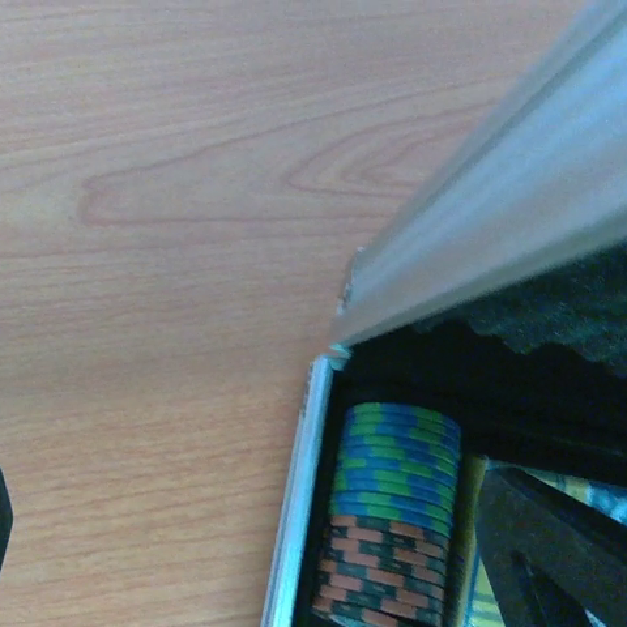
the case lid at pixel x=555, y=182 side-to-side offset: right 0.036 metres
